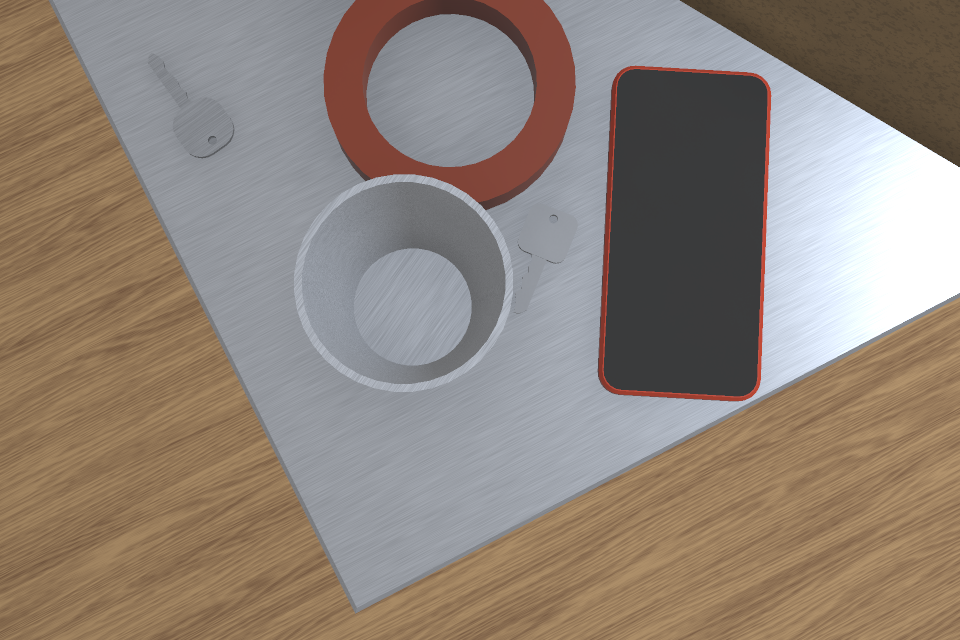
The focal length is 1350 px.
Query: What is the distance between the camera and the phone seen at column 685, row 234 (mm)? Digits only.
Result: 599
Query: distance camera the spot at pixel column 782, row 419
Measure in mm. Digits only.
Result: 1331
Query: The cup seen at column 403, row 283 is how far from the camera (mm)? Digits only.
Result: 600
Query: Guess how far the spot at pixel column 76, row 583 is from the lens. Measure in mm. Digits only.
Result: 1308
Query: distance from camera to the spot at pixel column 189, row 162 (mm)? Digits only.
Result: 608
Query: Depth difference? the spot at pixel column 189, row 139 vs. the spot at pixel column 426, row 178. Measure in mm. Digits only.
Result: 90
Query: How far is the spot at pixel column 412, row 330 from me, looking through this camera (mm)? Digits only.
Result: 598
